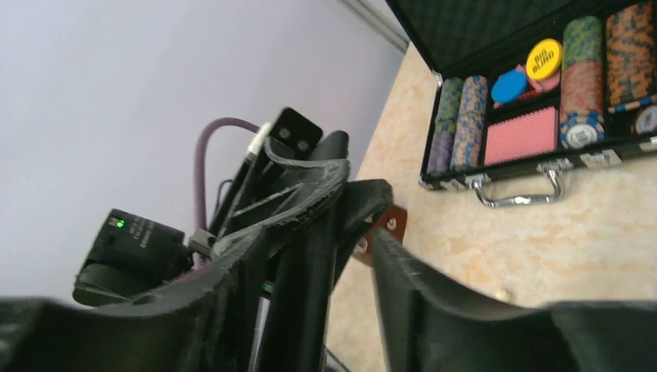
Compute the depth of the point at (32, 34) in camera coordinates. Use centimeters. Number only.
52.5
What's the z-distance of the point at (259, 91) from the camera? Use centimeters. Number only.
70.5
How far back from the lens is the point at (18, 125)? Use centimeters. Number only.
52.2
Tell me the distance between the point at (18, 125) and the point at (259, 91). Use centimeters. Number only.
40.4
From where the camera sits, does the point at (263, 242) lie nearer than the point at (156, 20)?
Yes.
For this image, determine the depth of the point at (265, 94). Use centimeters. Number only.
71.1
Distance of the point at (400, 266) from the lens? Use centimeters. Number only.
10.1
